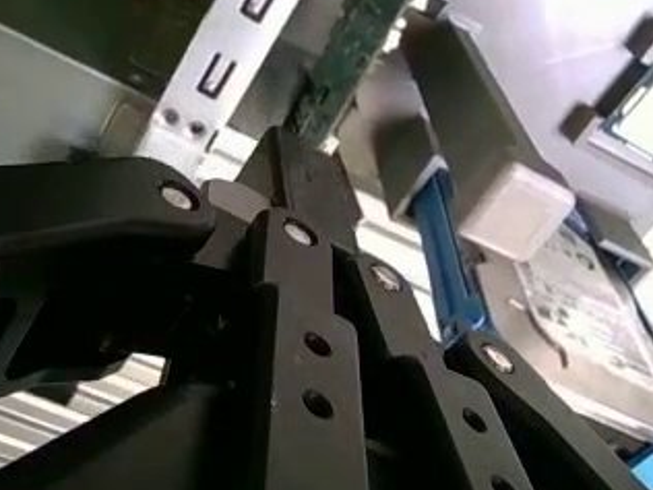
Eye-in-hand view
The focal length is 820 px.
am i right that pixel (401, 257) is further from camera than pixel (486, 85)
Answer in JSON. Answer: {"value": true}
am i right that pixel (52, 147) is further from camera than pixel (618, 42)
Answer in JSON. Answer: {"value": false}
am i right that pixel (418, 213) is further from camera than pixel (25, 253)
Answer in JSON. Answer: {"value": true}
